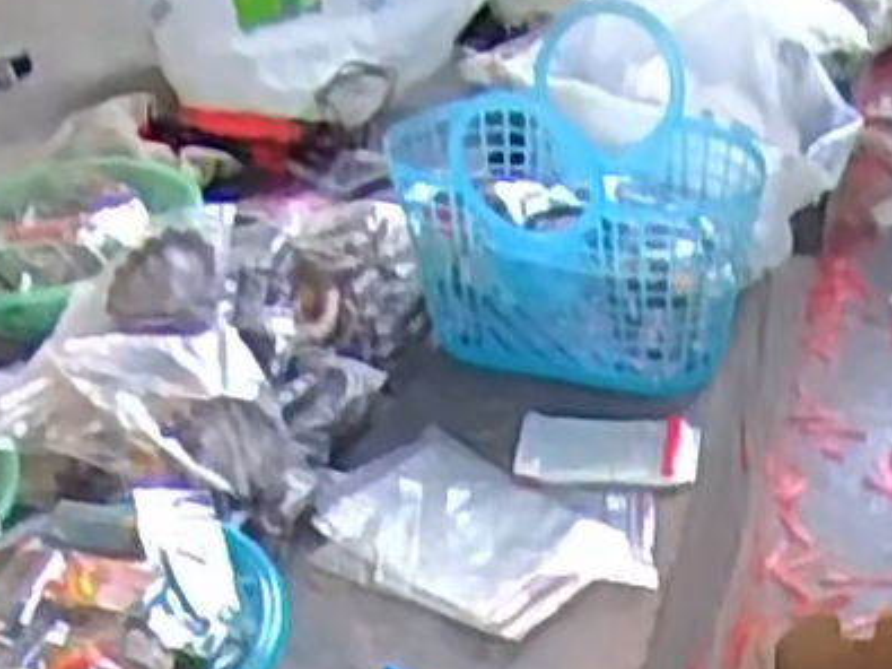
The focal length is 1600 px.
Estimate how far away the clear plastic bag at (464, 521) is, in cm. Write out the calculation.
Opposite edges: (353, 471), (652, 588)
Actual span ≈ 21.0 cm
Span in the image = sqrt((652 - 353)^2 + (588 - 471)^2) = 321 px
Distance from the camera = focal length * actual span / span in the image = 1600 * 21.0 / 321 = 104.7 cm
